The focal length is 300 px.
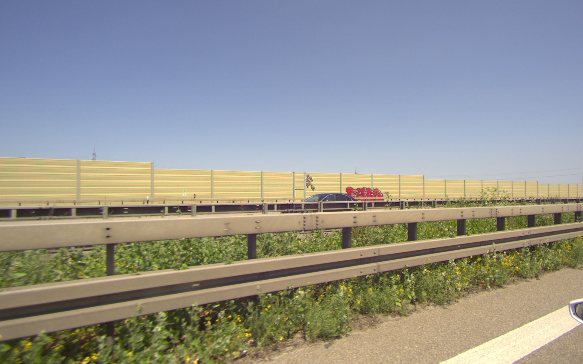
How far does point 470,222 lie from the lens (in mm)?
6439

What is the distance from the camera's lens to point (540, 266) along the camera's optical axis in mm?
5464

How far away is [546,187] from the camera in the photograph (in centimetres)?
6316

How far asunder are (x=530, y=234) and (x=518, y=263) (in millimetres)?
1245

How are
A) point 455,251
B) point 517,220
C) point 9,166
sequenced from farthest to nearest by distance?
1. point 9,166
2. point 517,220
3. point 455,251

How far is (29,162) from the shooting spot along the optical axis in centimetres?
2089

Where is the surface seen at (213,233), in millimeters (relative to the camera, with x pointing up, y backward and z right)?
(-458, -2869, -775)

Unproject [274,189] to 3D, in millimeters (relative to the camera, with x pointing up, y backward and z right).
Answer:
(-504, -30624, -2027)

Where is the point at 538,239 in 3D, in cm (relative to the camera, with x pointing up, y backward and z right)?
(-103, -582, 476)

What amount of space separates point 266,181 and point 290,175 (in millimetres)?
2910

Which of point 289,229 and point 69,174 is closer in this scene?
point 289,229

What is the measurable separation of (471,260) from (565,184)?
86.8 meters

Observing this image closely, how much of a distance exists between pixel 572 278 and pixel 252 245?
5.33 m

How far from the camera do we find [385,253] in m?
3.84

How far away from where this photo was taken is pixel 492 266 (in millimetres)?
4687

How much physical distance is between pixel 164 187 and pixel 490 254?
2493 centimetres

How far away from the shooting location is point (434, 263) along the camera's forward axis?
4024 mm

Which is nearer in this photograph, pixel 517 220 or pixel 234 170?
pixel 517 220

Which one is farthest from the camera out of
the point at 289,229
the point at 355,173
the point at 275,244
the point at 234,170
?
the point at 355,173

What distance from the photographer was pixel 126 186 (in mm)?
23879

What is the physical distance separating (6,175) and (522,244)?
28098 millimetres

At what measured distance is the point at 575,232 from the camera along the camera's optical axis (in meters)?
6.86

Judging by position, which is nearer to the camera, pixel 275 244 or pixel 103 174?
pixel 275 244
